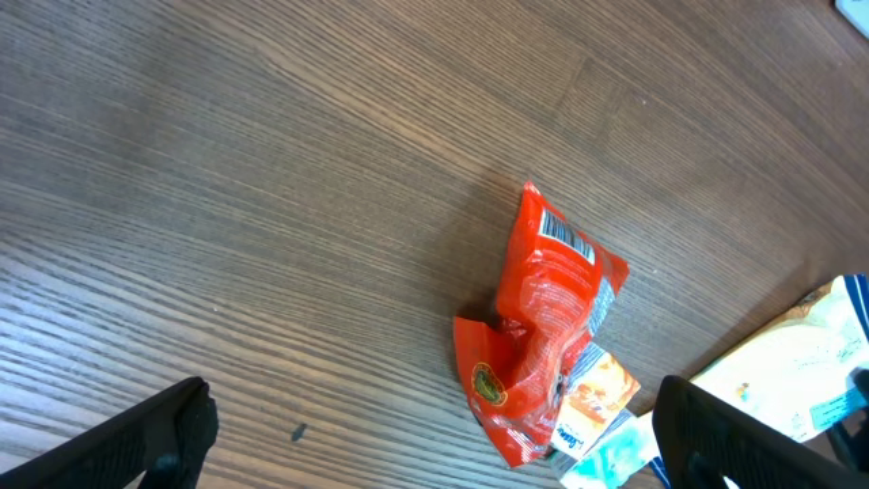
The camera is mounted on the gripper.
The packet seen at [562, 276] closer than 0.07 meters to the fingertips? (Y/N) N
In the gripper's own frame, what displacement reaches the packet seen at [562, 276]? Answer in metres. Go 0.070 meters right, 0.050 meters down and 0.140 meters forward.
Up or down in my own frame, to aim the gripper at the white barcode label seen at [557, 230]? The gripper should go down.
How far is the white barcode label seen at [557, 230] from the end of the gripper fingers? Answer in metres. Close to 0.175 meters.
